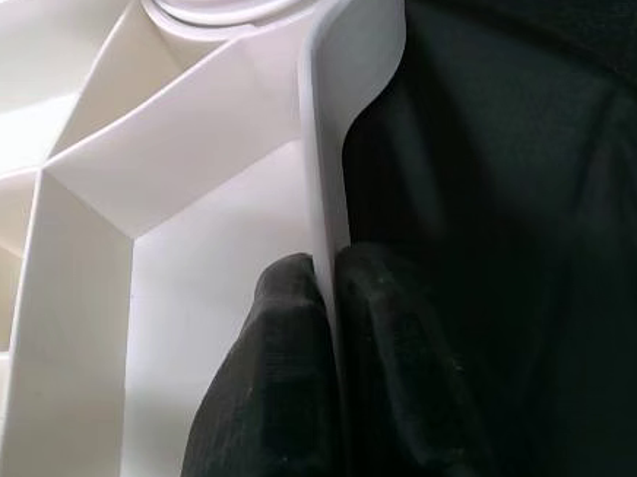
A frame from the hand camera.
Prompt: Depth of the spot at [203, 191] from the viewer in m? Answer in a sentence.
Response: The estimated depth of the spot at [203, 191] from the camera is 0.144 meters.

Prompt: I want to know how far the spot at [50, 183] is from the camera. I need it in m. Answer in a sentence.
Response: Seen from the camera, the spot at [50, 183] lies at a depth of 0.128 meters.

Prompt: nearer the camera? the spot at [503, 143] or the spot at [379, 324]
Answer in a sentence.
Response: Of the spot at [503, 143] and the spot at [379, 324], the one in front from the camera's view is the spot at [379, 324].

Prompt: What is the direct line distance between the spot at [31, 0] and the spot at [503, 143] in m? Answer in a sentence.
Response: In the real scene, the spot at [31, 0] and the spot at [503, 143] are separated by 0.123 meters, point to point.

Prompt: The spot at [31, 0] is how far from the camera in m? Answer in a sentence.
Response: The photo places the spot at [31, 0] at a depth of 0.150 meters.

